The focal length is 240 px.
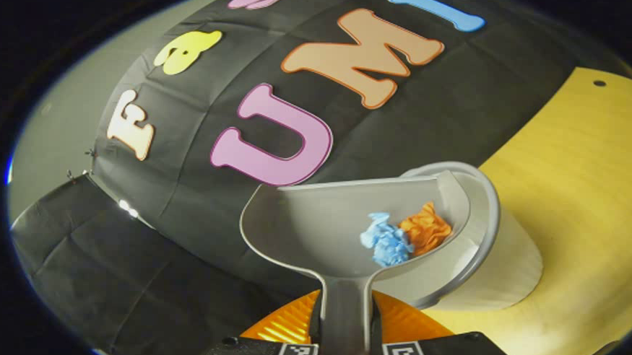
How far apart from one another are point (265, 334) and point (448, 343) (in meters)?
0.074

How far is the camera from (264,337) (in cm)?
7.3

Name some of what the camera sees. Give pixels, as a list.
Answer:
- crumpled orange paper ball [427, 228]
- yellow wood-grain bench [595, 182]
- crumpled blue paper ball [384, 241]
- white ribbed plastic garbage bin [500, 269]
- grey plastic dustpan [349, 232]

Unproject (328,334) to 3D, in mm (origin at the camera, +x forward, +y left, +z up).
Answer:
(80, -3, -78)

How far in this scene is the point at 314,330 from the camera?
0.078 meters

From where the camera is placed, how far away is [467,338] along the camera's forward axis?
50 millimetres

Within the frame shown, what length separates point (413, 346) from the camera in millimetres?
54

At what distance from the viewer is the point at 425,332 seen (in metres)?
0.067

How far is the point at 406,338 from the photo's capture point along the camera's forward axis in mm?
66

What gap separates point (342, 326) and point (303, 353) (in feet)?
0.107

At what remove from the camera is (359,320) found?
8.5cm

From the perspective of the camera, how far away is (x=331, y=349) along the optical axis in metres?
0.073

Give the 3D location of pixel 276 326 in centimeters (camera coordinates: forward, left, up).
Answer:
(8.2, 2.0, -7.4)
